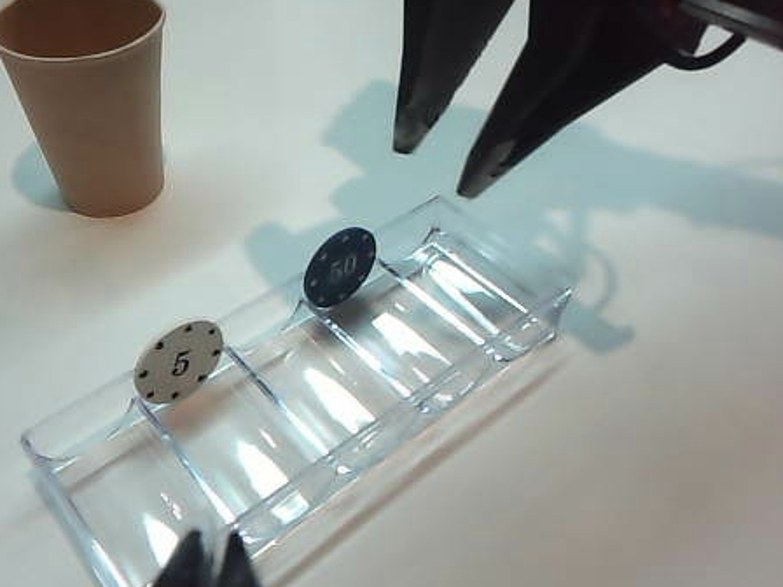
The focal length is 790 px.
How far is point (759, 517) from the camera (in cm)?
26.9
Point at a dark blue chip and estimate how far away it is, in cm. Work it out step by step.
Location: (339, 266)
Opposite edges: (308, 299), (371, 236)
Size in the image = √((371 − 308)² + (299 − 236)²) = 89 px
Actual size ≈ 3.8 cm
Distance = focal length × actual size ÷ size in the image = 790 × 3.8 ÷ 89 = 33.7 cm
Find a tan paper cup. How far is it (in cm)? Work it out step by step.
Location: (103, 105)
Opposite edges: (20, 99), (159, 99)
Size in the image = 159 − 20 = 139 px
Actual size ≈ 6.1 cm
Distance = focal length × actual size ÷ size in the image = 790 × 6.1 ÷ 139 = 34.7 cm
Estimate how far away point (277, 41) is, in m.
0.516
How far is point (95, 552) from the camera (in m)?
0.264
